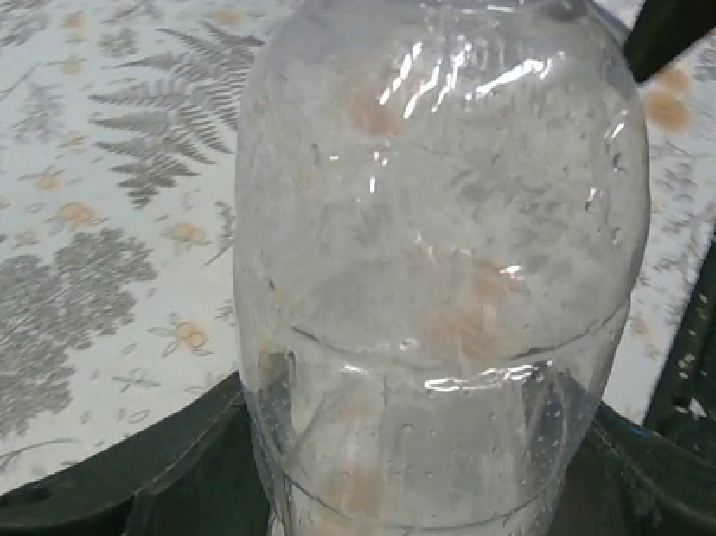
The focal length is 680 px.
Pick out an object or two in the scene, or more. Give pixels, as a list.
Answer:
- clear bottle [436,303]

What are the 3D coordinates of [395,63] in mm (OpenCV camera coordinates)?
(4, -20, 68)

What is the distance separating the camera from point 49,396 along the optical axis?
1.068ft

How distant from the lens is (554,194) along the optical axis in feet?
0.219

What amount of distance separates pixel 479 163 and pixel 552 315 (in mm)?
17

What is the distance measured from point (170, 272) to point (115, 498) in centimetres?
30.2

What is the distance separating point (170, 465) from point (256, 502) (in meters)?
0.038

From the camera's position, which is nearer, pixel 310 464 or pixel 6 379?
pixel 310 464

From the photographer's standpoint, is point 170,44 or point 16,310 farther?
point 170,44

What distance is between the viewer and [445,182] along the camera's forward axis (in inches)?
2.61

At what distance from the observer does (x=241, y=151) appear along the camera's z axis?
0.415 metres

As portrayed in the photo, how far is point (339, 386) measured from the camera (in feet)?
0.246

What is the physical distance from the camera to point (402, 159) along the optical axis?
2.64 inches

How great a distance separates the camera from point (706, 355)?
38.8 cm

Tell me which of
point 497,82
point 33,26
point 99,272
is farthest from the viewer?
point 33,26

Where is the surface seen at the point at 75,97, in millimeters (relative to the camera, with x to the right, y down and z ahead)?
(-168, -101, 422)

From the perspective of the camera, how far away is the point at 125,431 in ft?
1.054

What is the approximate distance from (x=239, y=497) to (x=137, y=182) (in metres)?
0.316
